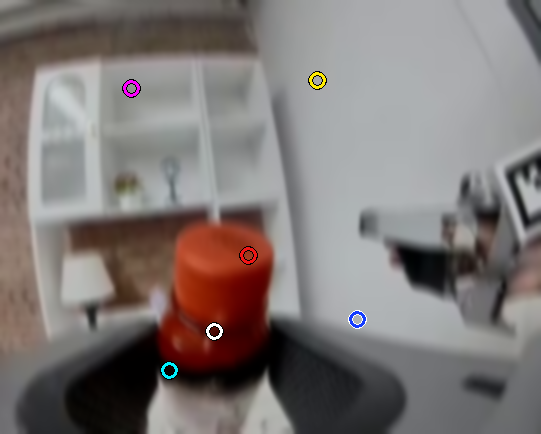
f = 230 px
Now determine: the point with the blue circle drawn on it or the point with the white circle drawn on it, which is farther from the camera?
The point with the blue circle drawn on it.
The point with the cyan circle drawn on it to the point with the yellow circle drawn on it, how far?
About 113.8 centimetres.
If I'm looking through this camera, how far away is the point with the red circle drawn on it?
About 8.1 centimetres.
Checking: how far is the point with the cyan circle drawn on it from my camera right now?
About 8.7 centimetres.
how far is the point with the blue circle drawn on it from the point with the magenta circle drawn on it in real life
About 145.7 centimetres.
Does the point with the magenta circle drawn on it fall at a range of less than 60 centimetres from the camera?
No.
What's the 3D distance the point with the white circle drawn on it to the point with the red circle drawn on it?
About 3.2 centimetres.
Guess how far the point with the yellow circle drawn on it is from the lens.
About 96.9 centimetres.
